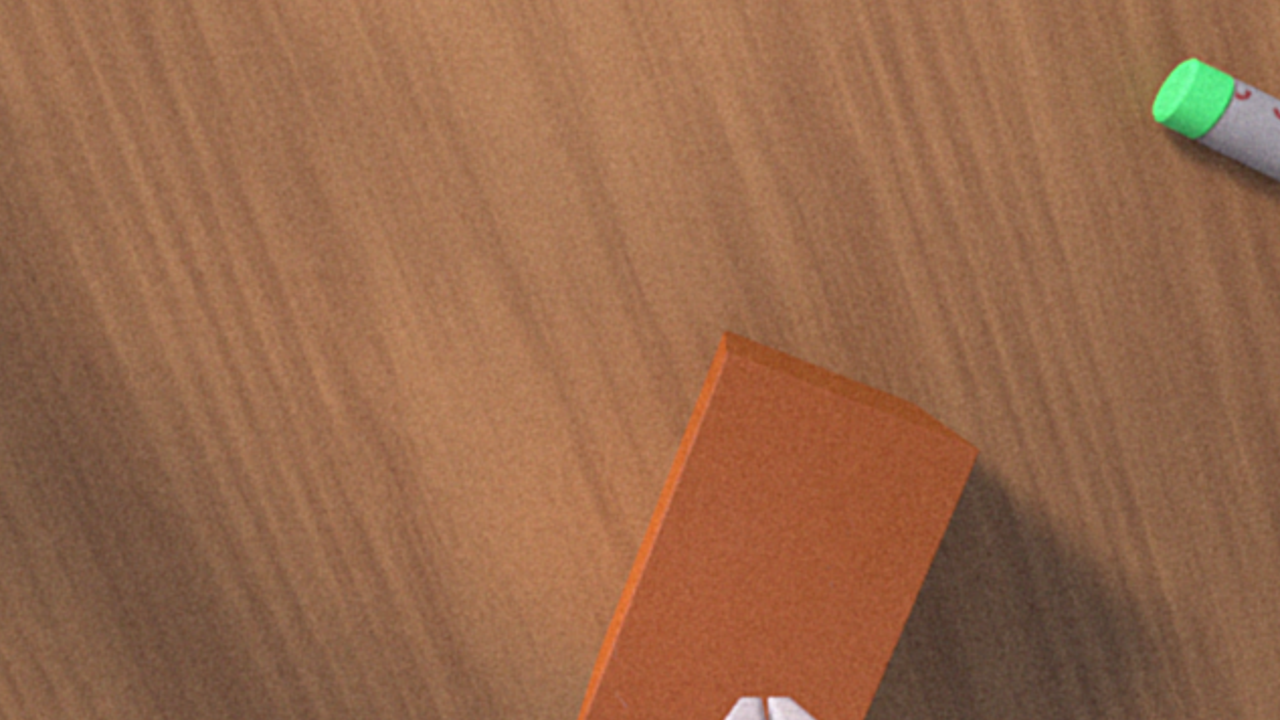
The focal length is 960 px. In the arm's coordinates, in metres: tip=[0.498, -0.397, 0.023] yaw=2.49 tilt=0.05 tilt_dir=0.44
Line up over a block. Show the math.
Block: pixel (765, 571)
Where the gripper would land: (758, 647)
Offset right in the picture ≈ 0.001 m
Offset up in the picture ≈ 0.013 m
Picture right, in the arm's axes = (cos(yaw), sin(yaw)) = (cos(2.49), sin(2.49)) = (-0.795, 0.606)
Picture up, in the arm's axes = (-sin(yaw), cos(yaw)) = (-0.606, -0.795)
Move = offset right * picture right + offset up * picture up = 0.001 * (-0.795, 0.606) + 0.013 * (-0.606, -0.795) = (-0.009, -0.010) m
New position = tip + move = (0.498, -0.397) + (-0.009, -0.010) = (0.489, -0.407) m
Length of the move = sqrt((-0.009)^2 + (-0.010)^2) = 0.013 m
Lined up before moving (within 0.02 m)? 0.013 < 0.02, so yes
